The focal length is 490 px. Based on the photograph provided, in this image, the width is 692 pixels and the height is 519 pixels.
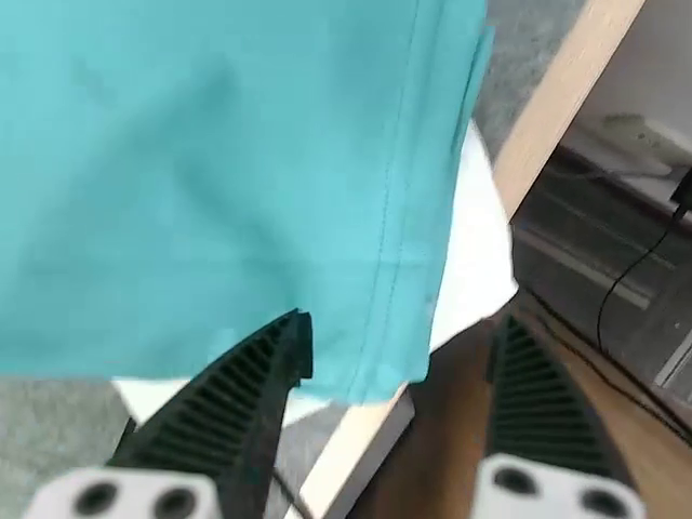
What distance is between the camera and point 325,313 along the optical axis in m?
0.213

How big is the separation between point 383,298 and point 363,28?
10.7 centimetres

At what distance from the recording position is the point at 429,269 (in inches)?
8.21

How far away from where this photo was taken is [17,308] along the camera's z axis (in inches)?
7.58

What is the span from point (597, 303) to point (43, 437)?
1591 mm

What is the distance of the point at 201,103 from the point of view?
185 millimetres

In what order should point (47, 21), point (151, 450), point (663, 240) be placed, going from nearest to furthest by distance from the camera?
point (151, 450) < point (47, 21) < point (663, 240)

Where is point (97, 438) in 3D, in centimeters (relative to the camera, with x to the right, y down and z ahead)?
(-11.6, 8.9, 23.6)

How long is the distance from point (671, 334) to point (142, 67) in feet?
5.877

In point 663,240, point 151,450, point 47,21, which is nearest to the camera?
point 151,450

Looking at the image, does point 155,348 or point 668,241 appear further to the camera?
point 668,241

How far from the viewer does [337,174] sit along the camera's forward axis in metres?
0.197

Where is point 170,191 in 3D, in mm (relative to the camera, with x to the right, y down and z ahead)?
(-67, -24, 194)

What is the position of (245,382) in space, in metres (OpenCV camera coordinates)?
(-0.019, 0.027, 0.102)

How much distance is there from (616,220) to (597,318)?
311 millimetres

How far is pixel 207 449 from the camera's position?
0.278ft

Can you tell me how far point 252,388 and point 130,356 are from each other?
12.6cm

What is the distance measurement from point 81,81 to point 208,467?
15.3 cm

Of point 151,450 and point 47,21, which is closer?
point 151,450

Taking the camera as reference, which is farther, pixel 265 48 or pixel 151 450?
pixel 265 48

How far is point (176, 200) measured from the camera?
195 mm

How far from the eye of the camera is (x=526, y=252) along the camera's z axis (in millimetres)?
1480

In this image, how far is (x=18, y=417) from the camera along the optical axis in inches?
9.17
